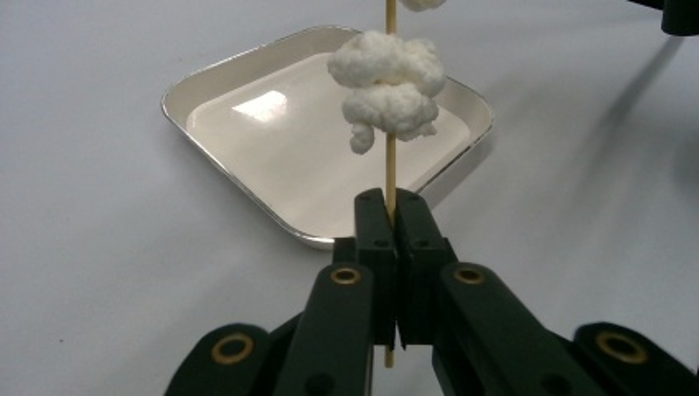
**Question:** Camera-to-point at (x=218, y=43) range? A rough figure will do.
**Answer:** Approximately 27 centimetres.

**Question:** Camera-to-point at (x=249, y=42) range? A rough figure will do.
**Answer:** Approximately 28 centimetres.

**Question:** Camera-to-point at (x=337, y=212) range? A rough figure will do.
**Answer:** Approximately 17 centimetres.

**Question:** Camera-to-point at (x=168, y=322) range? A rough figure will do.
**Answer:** Approximately 14 centimetres.

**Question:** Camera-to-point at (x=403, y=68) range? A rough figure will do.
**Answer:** Approximately 11 centimetres.

